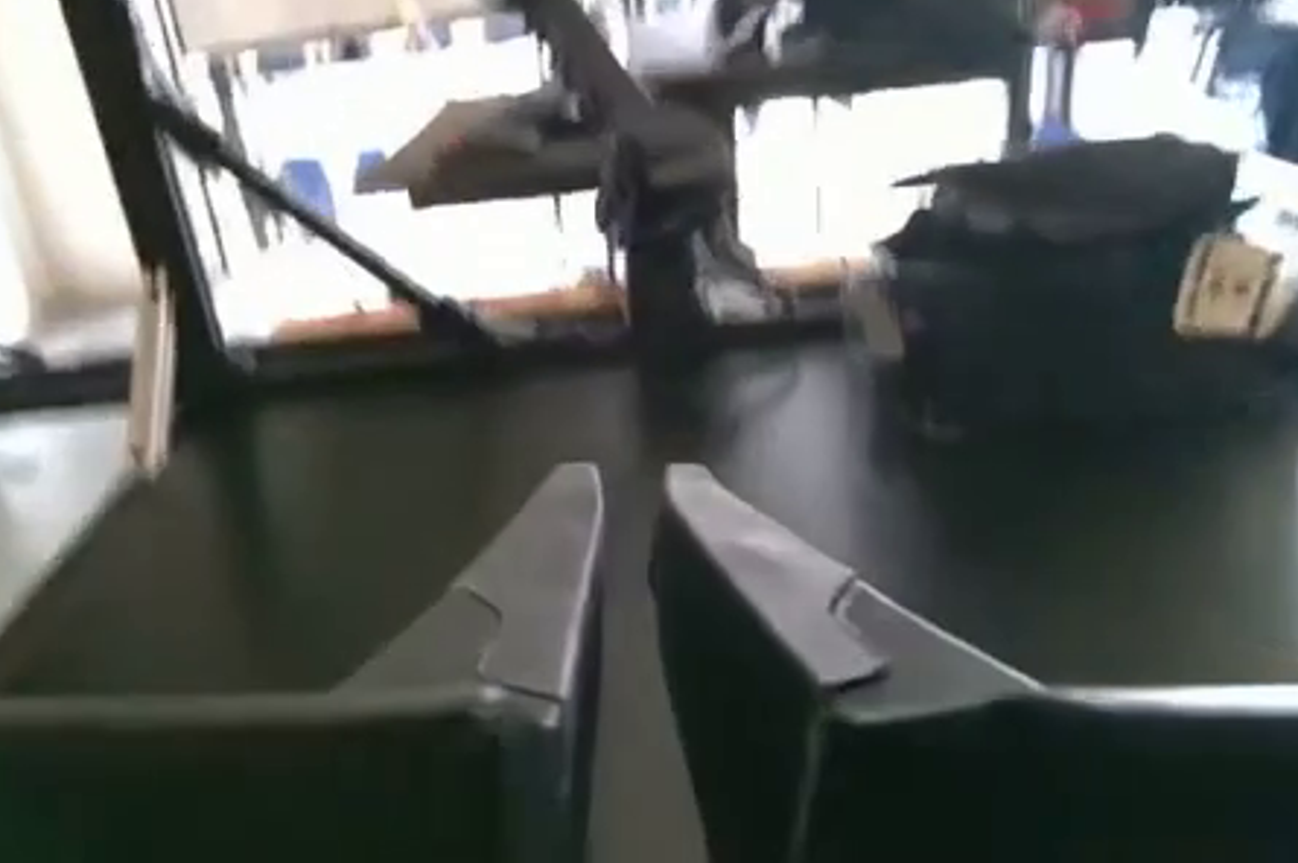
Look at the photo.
### Let's figure out how wide the white tag at pixel (1229, 284) is. Report lengths in centimeters. Leave out the unit.
4.9

### At what distance from the camera does the white tag at pixel (1229, 284) appear? Report lengths in centimeters. Leave out the unit.
48.4

